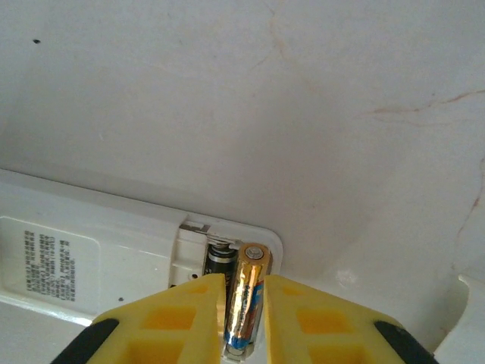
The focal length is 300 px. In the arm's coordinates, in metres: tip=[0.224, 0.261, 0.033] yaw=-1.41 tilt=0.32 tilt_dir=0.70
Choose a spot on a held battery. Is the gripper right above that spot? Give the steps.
Held battery: at (246, 303)
Going straight down, the gripper lands at: (247, 280)
Offset right in the picture ≈ 0.000 m
Offset up in the picture ≈ -0.009 m
Picture right, in the arm's axes = (cos(yaw), sin(yaw)) = (cos(-1.41), sin(-1.41)) = (0.160, -0.987)
Picture up, in the arm's axes = (-sin(yaw), cos(yaw)) = (0.987, 0.160)
Move = offset right * picture right + offset up * picture up = 0.000 * (0.160, -0.987) + (-0.009) * (0.987, 0.160) = (-0.009, -0.001) m
Goal = tip + move = (0.224, 0.261) + (-0.009, -0.001) = (0.215, 0.260) m
Length of the move = sqrt((-0.009)^2 + (-0.001)^2) = 0.009 m
Lined up (within 0.02 m)? 0.009 < 0.02, so yes
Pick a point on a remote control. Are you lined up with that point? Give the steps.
Remote control: at (99, 228)
Going straight down, the gripper lands at: (247, 280)
Offset right in the picture ≈ -0.052 m
Offset up in the picture ≈ 0.016 m
Picture right, in the arm's axes = (cos(yaw), sin(yaw)) = (cos(-1.41), sin(-1.41)) = (0.160, -0.987)
Picture up, in the arm's axes = (-sin(yaw), cos(yaw)) = (0.987, 0.160)
Move = offset right * picture right + offset up * picture up = -0.052 * (0.160, -0.987) + 0.016 * (0.987, 0.160) = (0.007, 0.054) m
Goal = tip + move = (0.224, 0.261) + (0.007, 0.054) = (0.231, 0.315) m
Length of the move = sqrt(0.007^2 + 0.054^2) = 0.054 m
Lined up (within 0.02 m)? 0.054 >= 0.02, so no
